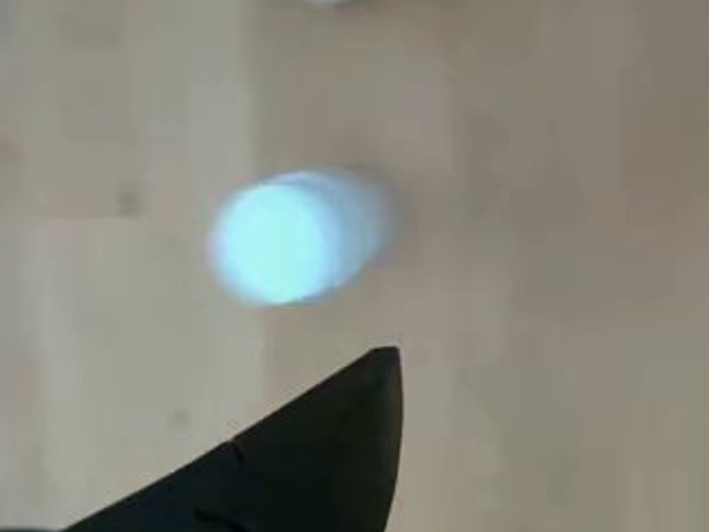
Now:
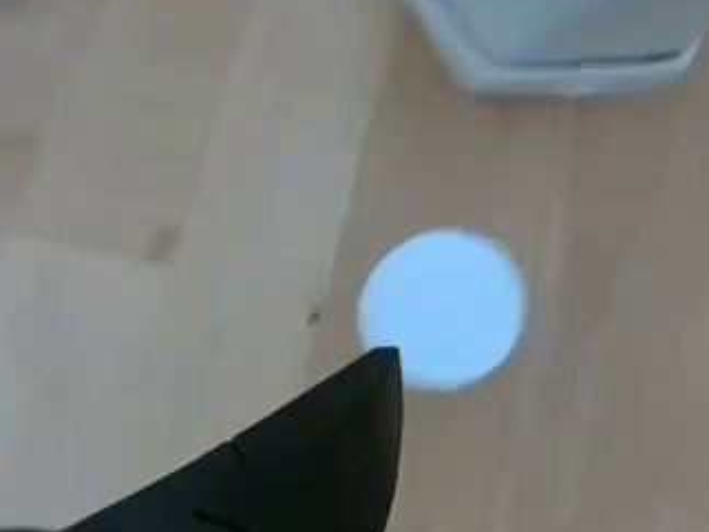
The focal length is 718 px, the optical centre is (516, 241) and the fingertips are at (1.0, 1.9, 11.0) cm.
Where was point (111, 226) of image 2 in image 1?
[89, 196]
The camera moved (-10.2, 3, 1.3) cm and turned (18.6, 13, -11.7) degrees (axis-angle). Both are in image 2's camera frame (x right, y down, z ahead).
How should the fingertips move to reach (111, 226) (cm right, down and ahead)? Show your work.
Same point in image 1: (89, 196)
Lens distortion: small
Without the rotation = (89, 196) rotated by (-18.6, -13, 11.7) degrees = (-182, 322)
Shift in x = -182 - 111 = -293 px
Pixels from centre = -182 - 516 = -698 px
Depth = (focal length * move right - pixels from centre * move ahead) / shift = (718 * (-10.2) - (-698) * 1.3) / (-293) = (-7323.6 - (-907.4)) / (-293) = -6416.2 / (-293) = 21.9 cm
Right of the camera: about -12.5 cm
Down from the camera: about -0.5 cm
From the fingertips = (right, down, depth) - fingertips = (-12.5, -0.5, 21.9) - (1.0, 1.9, 11.0) = (-13.5, -2.4, 10.9) cm
Between the fingers? no
